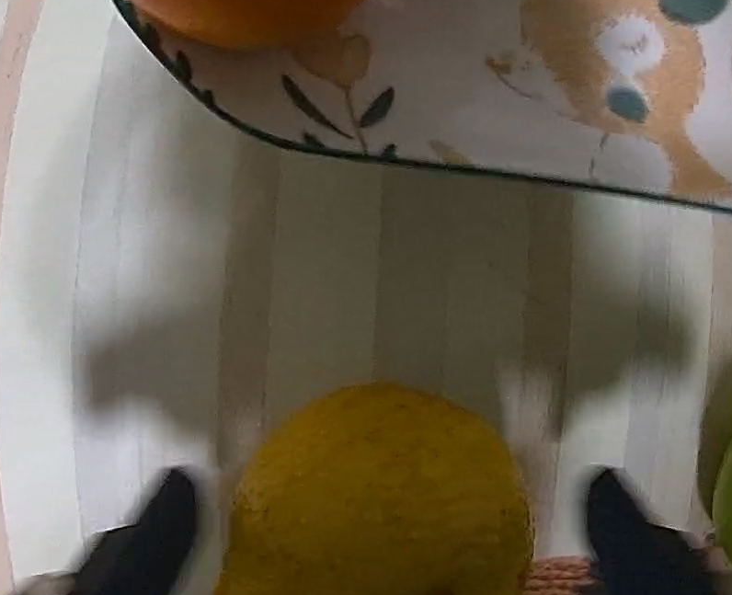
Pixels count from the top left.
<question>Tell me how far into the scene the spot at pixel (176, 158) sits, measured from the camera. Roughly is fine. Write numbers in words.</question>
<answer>Fourteen centimetres</answer>
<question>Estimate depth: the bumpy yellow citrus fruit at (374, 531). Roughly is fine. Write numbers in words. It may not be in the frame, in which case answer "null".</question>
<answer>Nine centimetres</answer>
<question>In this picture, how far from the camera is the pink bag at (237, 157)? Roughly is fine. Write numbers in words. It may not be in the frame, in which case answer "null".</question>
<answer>null</answer>
